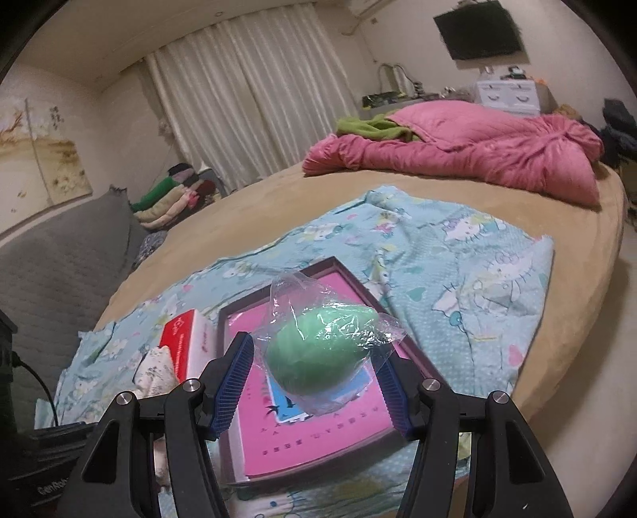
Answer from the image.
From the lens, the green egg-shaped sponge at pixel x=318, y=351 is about 9.6 centimetres away.
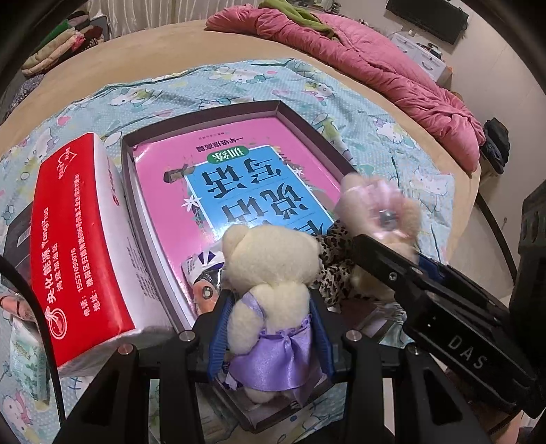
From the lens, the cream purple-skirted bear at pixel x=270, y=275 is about 10.0 centimetres away.
